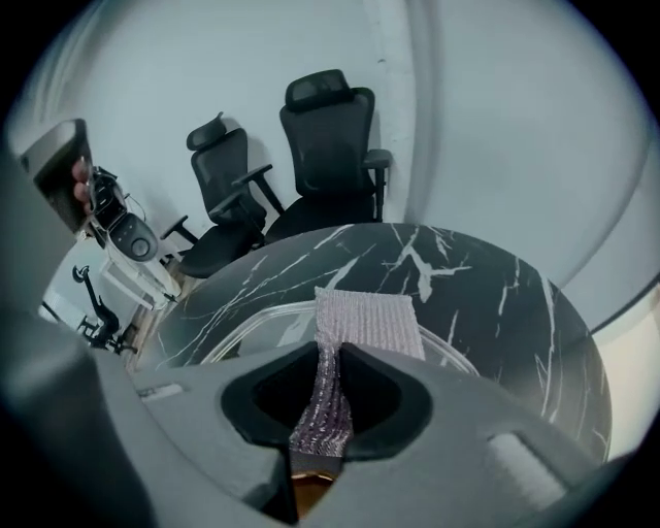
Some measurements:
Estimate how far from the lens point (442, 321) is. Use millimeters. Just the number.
139
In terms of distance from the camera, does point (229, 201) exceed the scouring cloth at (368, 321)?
yes
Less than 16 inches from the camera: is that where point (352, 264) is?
yes
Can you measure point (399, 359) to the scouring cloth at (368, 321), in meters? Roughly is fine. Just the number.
0.04
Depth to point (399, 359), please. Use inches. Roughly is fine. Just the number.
3
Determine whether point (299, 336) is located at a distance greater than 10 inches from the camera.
no
